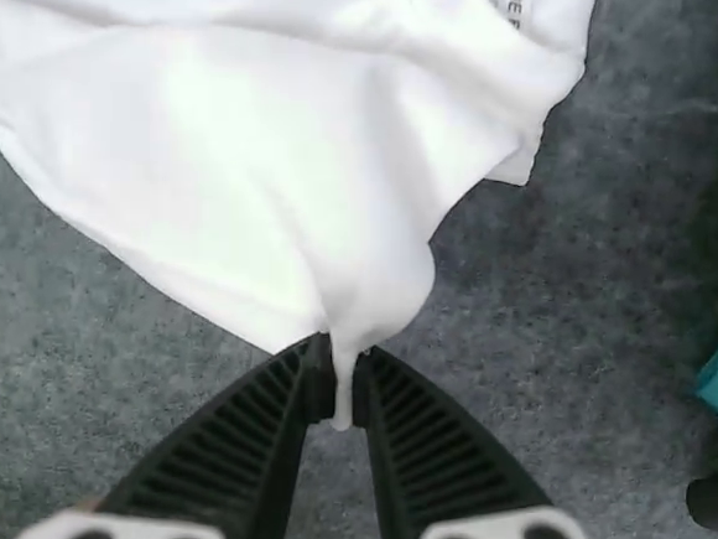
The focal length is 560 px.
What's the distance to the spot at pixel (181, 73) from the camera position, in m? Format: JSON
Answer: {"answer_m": 0.142}
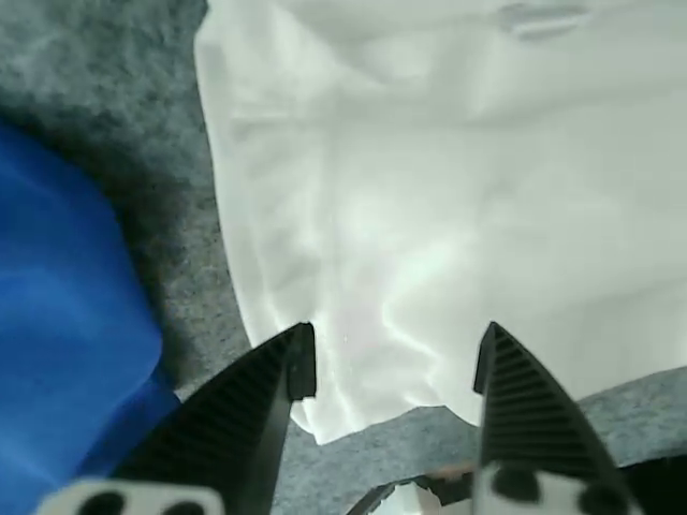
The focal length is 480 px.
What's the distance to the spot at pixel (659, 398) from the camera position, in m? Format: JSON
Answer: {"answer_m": 0.226}
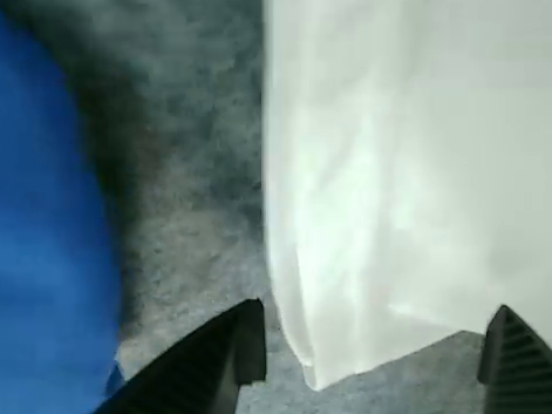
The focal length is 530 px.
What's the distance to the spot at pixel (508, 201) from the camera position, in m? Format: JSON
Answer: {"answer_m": 0.132}
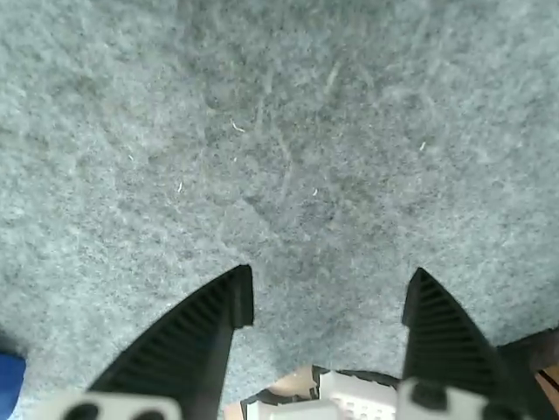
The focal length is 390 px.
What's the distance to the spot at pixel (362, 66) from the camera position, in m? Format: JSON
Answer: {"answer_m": 0.142}
